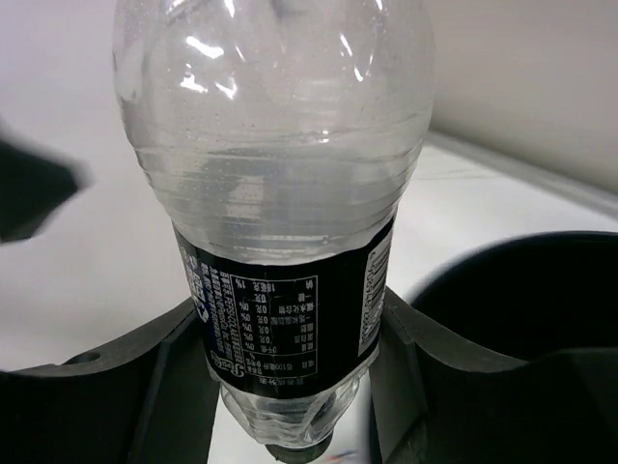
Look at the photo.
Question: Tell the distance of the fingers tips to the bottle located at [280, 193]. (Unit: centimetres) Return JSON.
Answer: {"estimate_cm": 8.1}

